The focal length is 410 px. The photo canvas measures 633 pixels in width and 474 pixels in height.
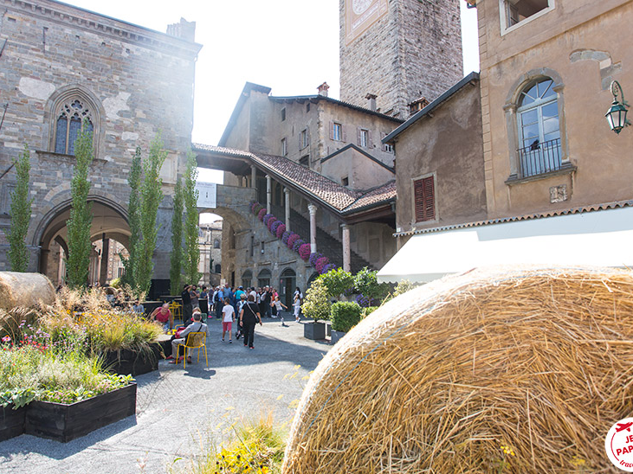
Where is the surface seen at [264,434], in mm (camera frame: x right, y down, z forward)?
(-397, 1505, 3078)

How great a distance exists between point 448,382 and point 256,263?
21.8 metres

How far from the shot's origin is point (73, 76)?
60.3ft

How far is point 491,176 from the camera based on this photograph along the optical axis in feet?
33.2

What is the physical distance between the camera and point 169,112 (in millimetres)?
20396

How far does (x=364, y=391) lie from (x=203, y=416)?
3.49 meters

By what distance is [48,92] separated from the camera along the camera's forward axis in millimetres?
17818

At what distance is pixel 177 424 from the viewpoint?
449 centimetres

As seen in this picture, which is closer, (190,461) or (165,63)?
(190,461)

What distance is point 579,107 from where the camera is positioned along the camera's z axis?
862 cm

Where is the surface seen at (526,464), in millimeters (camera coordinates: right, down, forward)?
(898, 976, 1762)

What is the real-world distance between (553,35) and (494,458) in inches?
398

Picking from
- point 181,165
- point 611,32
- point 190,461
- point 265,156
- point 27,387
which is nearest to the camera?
point 190,461

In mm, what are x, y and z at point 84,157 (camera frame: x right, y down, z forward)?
(-9415, -3212, 16201)

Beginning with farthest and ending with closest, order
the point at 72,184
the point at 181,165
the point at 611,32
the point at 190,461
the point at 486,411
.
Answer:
the point at 181,165 → the point at 72,184 → the point at 611,32 → the point at 190,461 → the point at 486,411

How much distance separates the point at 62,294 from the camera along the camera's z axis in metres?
8.85

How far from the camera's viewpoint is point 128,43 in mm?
19691

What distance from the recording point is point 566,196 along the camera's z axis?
342 inches

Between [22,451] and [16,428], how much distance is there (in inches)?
17.9

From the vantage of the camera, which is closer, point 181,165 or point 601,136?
point 601,136

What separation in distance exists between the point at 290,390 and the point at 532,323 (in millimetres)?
4641

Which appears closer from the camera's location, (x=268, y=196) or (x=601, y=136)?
(x=601, y=136)

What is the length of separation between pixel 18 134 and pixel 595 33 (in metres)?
20.5
